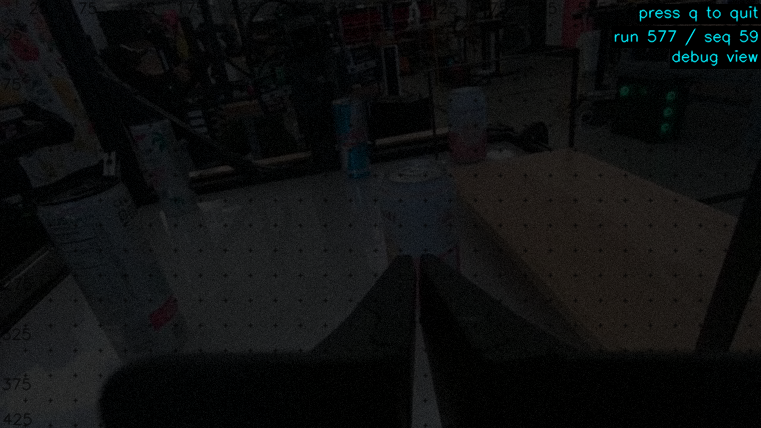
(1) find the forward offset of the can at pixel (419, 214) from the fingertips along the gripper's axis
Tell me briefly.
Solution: Around 0.129 m forward.
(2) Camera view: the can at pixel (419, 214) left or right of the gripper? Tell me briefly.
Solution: Hmm, right.
